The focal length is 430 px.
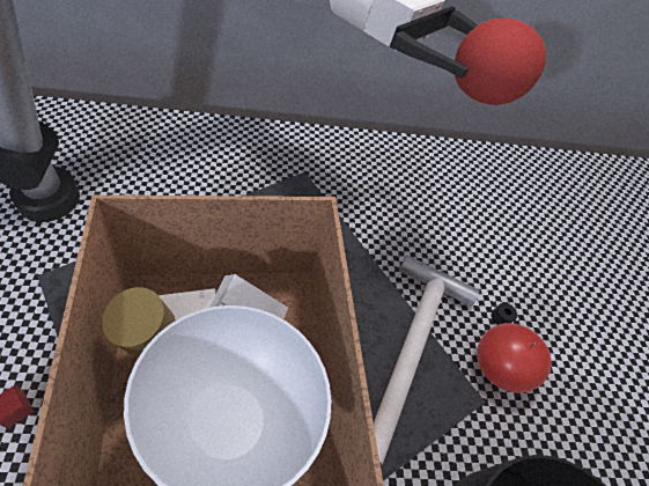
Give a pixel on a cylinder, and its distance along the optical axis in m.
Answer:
(135, 319), 0.408 m

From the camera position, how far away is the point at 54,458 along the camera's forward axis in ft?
1.116

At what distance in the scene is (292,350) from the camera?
0.425 metres

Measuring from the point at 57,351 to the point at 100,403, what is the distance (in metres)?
0.134

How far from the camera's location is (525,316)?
25.67 inches

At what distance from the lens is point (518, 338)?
54.3 centimetres

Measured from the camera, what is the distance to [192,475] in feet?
1.188

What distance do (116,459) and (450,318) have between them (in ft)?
1.482

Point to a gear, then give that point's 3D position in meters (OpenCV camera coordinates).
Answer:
(503, 314), at (0.246, 0.098, 0.623)

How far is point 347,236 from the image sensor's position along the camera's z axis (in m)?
0.673

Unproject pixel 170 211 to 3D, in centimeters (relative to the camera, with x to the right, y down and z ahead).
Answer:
(-17.0, -3.5, 46.7)

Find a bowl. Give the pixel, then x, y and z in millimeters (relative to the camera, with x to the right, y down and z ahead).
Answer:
(227, 407), at (-94, 157, 416)

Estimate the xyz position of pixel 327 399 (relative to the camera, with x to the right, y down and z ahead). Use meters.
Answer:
(0.002, 0.134, 0.377)

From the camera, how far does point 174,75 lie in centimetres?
80.4

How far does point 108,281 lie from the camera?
479 mm
